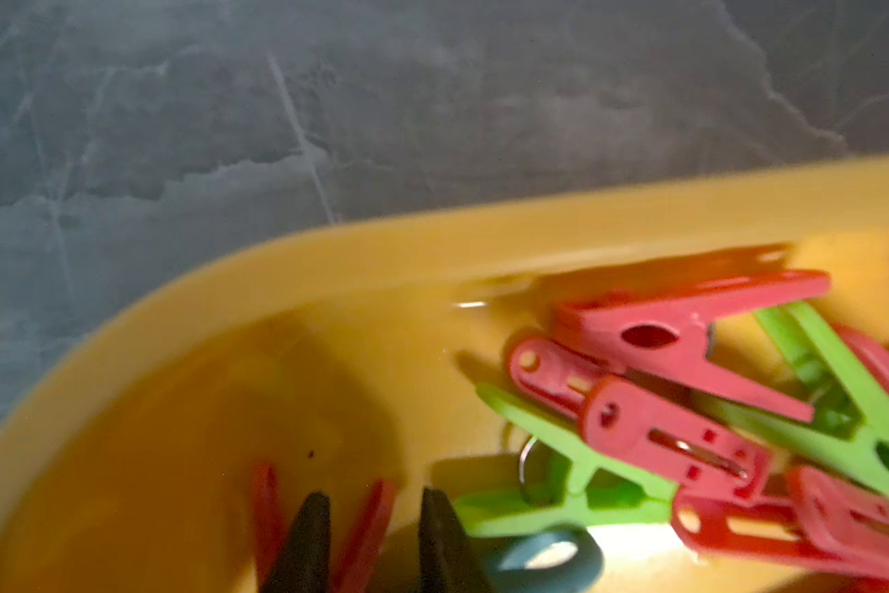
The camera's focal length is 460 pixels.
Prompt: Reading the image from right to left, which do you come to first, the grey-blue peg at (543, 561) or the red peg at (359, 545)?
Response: the grey-blue peg

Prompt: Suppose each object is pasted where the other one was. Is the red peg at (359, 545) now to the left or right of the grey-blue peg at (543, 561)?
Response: right

